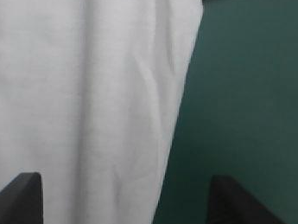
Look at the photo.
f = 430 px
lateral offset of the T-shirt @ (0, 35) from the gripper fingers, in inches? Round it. Left 2 in.
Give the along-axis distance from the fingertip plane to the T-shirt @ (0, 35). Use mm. 84 mm.
